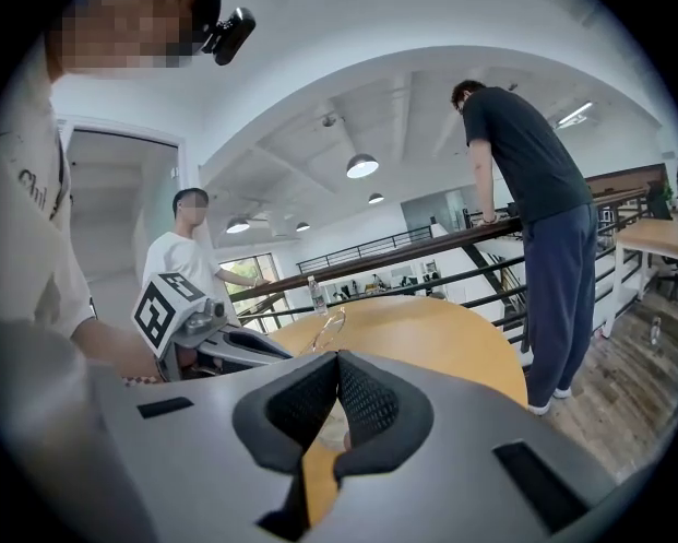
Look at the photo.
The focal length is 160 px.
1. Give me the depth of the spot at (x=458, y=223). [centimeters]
Around 536.9 cm.
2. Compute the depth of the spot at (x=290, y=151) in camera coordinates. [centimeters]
It's roughly 306.3 cm from the lens.
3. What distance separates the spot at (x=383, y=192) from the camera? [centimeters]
Roughly 564.0 cm.
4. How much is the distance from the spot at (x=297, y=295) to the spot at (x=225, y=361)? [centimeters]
I'd say 663.4 cm.
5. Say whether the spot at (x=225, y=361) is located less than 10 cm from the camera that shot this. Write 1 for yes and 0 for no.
0
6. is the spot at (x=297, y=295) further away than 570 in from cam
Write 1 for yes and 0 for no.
0
